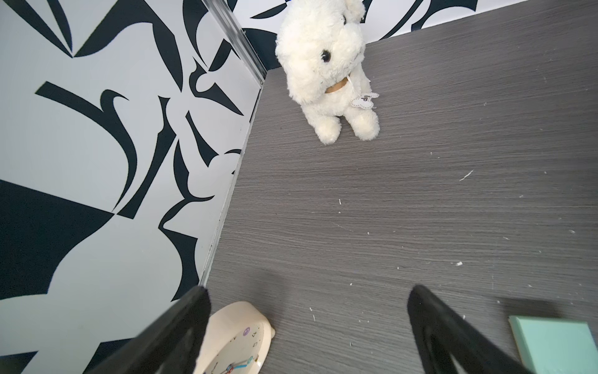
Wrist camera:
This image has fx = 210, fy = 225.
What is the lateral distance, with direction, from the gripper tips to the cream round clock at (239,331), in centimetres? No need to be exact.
Left 8 cm.
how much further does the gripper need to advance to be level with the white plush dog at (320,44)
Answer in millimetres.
232 mm.
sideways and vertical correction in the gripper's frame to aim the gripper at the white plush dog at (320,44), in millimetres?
Right 19 mm and up 110 mm.
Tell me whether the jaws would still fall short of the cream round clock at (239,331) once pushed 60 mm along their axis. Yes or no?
Yes.
